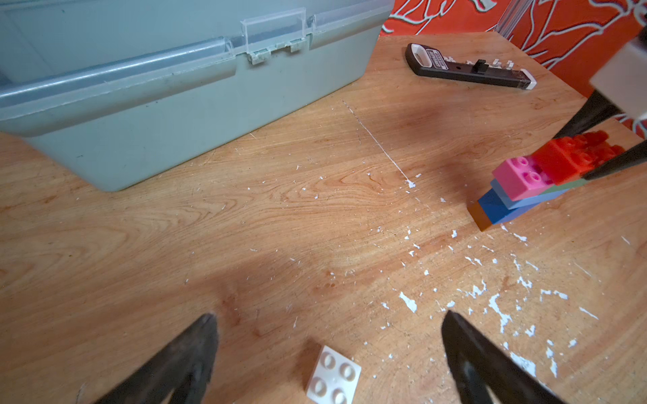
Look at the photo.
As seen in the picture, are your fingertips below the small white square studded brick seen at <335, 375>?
no
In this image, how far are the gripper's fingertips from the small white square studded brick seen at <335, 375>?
approx. 0.104 metres
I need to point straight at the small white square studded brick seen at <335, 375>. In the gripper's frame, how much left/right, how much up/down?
0.006 metres right, then 0.099 metres down
